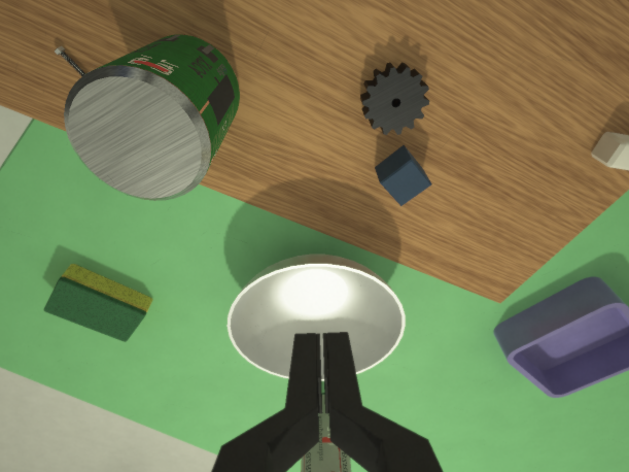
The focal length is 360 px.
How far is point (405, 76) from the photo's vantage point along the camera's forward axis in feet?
0.848

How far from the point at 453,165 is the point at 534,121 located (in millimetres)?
71

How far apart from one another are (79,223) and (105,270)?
6.1 cm

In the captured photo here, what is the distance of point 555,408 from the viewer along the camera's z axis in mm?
571

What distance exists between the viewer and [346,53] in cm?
26.5

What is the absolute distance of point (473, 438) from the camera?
2.054ft

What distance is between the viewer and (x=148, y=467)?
7.688 feet

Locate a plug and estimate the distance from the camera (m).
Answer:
[622,152], 0.285 m

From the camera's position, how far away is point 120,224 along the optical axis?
0.353 meters

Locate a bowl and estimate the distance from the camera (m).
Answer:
(315, 311), 0.424 m

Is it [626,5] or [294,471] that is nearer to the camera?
[626,5]

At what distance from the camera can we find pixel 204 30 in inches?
10.05

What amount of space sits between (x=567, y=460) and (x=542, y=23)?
2.570ft

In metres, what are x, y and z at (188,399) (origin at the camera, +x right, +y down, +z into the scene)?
(-0.185, 0.240, 0.539)

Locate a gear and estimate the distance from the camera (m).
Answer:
[392, 89], 0.264 m

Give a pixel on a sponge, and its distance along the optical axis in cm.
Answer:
[98, 303], 37.9 cm

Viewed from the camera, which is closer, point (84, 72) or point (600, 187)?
point (84, 72)

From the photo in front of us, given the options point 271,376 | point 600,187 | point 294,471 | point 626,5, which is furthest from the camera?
point 294,471

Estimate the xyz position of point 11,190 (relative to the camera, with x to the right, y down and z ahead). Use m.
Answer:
(-0.273, -0.042, 0.329)

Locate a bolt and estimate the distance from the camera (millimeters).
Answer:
[68, 60], 262 millimeters

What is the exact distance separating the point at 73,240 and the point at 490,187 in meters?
0.407

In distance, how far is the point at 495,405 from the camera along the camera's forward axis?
1.846 ft

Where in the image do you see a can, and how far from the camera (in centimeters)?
(153,116), 18.2 centimeters
